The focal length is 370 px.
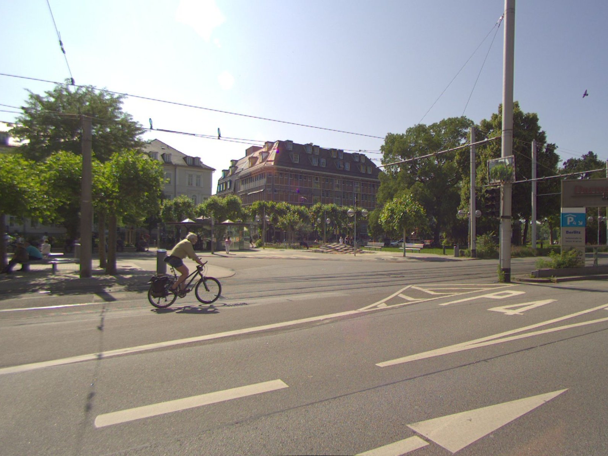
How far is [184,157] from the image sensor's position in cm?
7133

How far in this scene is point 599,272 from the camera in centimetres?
1599

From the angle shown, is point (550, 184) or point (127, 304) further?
point (550, 184)

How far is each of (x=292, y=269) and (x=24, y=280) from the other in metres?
10.7

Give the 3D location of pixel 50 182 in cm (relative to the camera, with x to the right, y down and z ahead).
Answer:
(-961, -166, 1466)

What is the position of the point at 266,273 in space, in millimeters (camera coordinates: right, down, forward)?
(-1649, 1938, 16694)

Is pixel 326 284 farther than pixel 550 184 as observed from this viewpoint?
No

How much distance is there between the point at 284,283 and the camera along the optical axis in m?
13.3

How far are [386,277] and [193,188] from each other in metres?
62.5

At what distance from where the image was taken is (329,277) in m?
15.0

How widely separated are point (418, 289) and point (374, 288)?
4.31 feet

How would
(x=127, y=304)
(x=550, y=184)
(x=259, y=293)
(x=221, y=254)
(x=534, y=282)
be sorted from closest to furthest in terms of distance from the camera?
(x=127, y=304) → (x=259, y=293) → (x=534, y=282) → (x=221, y=254) → (x=550, y=184)

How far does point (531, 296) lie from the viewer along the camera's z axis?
9.39 metres

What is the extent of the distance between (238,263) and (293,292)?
1167 centimetres

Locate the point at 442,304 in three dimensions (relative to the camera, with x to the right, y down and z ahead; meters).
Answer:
(3.20, 1.70, 8.52)

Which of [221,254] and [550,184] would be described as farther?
[550,184]

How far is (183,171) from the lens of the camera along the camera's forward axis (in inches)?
2784

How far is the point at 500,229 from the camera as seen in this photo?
44.5 feet

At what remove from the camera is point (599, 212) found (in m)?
48.7

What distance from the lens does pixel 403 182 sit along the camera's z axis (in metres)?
60.3

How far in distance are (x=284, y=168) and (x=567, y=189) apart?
219 ft

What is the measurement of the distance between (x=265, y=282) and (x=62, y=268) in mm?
11108

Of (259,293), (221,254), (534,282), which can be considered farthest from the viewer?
(221,254)
